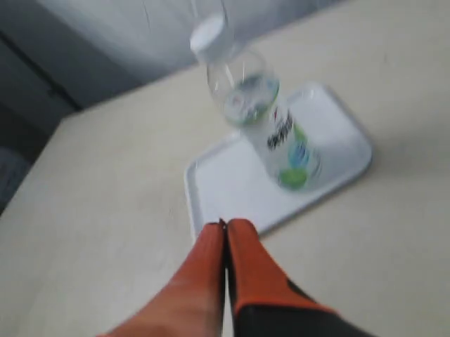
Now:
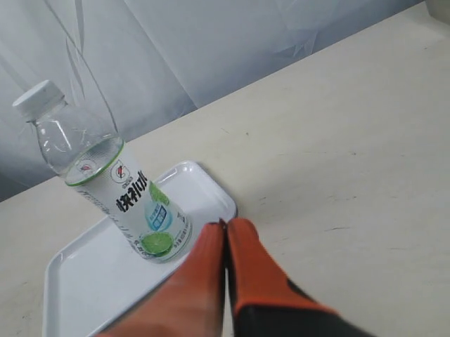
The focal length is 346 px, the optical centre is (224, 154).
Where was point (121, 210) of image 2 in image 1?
[270, 149]
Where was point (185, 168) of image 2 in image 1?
[311, 92]
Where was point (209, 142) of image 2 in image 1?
[338, 67]
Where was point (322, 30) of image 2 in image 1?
out of view
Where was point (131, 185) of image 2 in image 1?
[281, 126]
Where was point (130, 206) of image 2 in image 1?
[277, 146]
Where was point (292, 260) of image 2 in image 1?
[436, 219]
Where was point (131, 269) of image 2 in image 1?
[261, 189]
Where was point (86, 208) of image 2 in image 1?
[207, 118]
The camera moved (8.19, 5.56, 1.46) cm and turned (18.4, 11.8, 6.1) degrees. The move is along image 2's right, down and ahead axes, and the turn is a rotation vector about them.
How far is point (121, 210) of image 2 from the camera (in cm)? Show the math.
In image 1: (270, 149)
Lens distortion: small
With the camera's turn undone = (270, 149) rotated by (-18.4, -11.8, -6.1) degrees = (204, 262)
Disparity in x = 204 - 121 = 83 px
Pixels from centre = 204 - 224 = -20 px
Depth = (focal length × move right - pixels from centre × move ahead) / disparity = (346 × 8.19 - (-20) × 1.46) / 83 = (2833.74 - (-29.2)) / 83 = 2862.94 / 83 = 34.5 cm
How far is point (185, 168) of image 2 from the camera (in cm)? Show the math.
In image 1: (311, 92)
Lens distortion: small
With the camera's turn undone = (311, 92) rotated by (-18.4, -11.8, -6.1) degrees = (236, 200)
Disparity in x = 236 - 185 = 51 px
Pixels from centre = 236 - 224 = 12 px
Depth = (focal length × move right - pixels from centre × move ahead) / disparity = (346 × 8.19 - 12 × 1.46) / 51 = (2833.74 - 17.52) / 51 = 2816.22 / 51 = 55.2 cm
